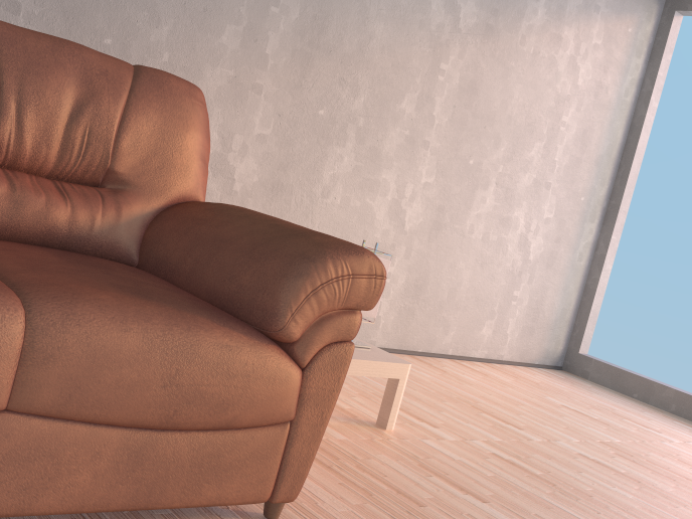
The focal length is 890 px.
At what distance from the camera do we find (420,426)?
3.26 m

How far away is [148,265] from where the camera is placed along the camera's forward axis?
91.1 inches

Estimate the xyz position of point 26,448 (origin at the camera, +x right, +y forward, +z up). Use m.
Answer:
(-0.57, 1.60, -0.33)

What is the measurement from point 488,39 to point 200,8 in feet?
5.55

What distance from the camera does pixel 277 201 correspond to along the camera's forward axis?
3.97 meters

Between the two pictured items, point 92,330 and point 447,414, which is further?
point 447,414

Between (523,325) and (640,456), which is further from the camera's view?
(523,325)

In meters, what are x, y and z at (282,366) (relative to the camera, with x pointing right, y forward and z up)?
(-0.14, 1.91, -0.23)

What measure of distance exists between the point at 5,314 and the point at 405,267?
3.17 m

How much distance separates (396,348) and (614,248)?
5.78ft

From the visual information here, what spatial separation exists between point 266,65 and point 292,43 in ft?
0.53

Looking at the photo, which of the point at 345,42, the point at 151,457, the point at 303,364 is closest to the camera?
the point at 151,457

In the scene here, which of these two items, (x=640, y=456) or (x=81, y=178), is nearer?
(x=81, y=178)

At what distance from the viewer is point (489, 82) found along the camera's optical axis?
465 centimetres

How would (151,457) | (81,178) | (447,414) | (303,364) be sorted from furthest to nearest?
1. (447,414)
2. (81,178)
3. (303,364)
4. (151,457)

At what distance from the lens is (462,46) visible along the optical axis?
447 centimetres

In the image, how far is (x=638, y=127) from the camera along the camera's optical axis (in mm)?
5499

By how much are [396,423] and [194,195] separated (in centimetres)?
120

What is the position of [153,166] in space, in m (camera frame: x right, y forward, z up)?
(-0.52, 2.40, 0.25)

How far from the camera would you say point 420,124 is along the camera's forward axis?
4414mm

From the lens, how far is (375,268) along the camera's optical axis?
2024mm

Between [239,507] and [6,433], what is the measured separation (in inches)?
26.3

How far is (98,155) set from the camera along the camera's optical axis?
2.29 m
